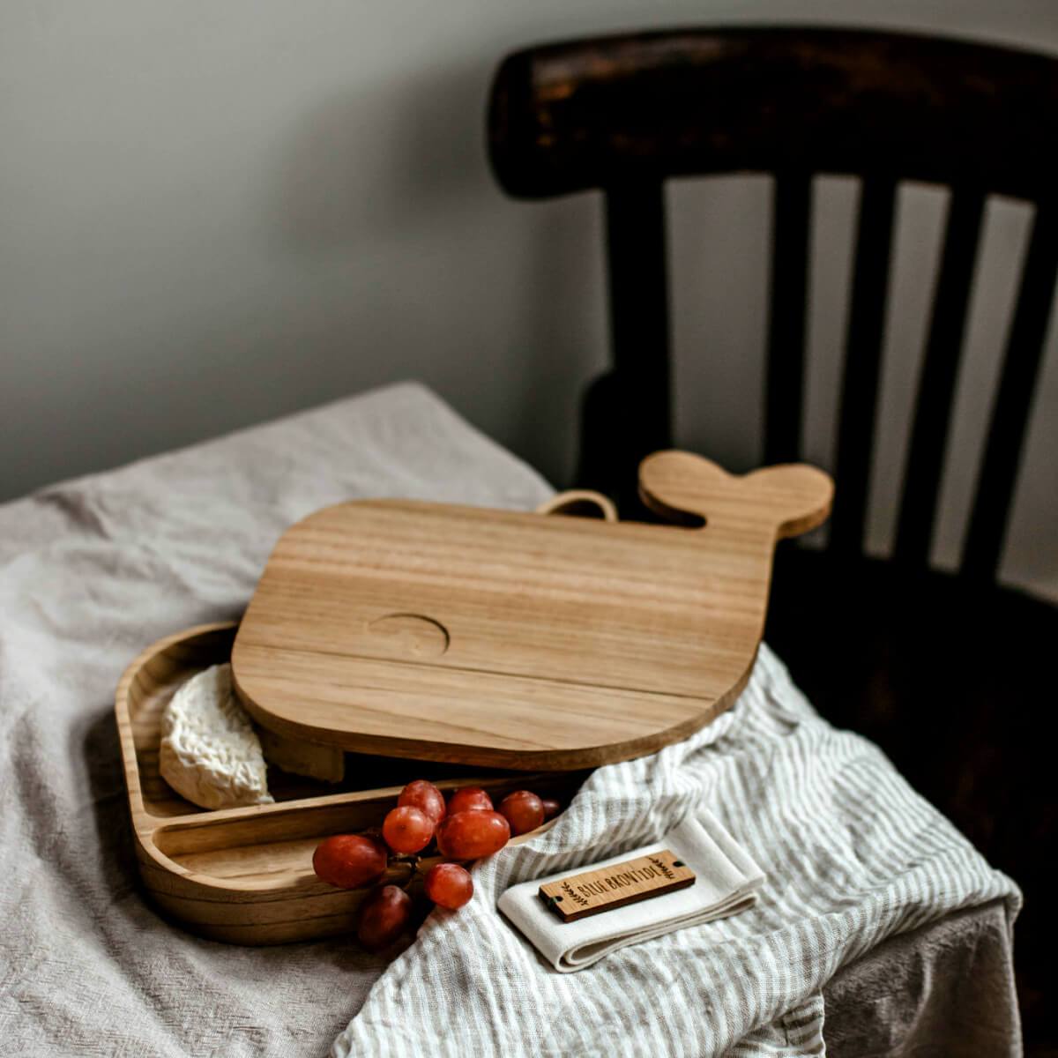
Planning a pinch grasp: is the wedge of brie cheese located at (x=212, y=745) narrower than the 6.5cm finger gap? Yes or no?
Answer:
yes
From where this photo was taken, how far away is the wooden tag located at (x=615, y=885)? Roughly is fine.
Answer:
65cm
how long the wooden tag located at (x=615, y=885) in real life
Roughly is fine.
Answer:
5cm
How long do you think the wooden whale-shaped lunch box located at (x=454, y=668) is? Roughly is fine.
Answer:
29cm
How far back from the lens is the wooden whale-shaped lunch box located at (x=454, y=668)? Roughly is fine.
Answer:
71cm
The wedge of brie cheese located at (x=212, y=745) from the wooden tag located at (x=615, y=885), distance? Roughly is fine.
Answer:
16cm
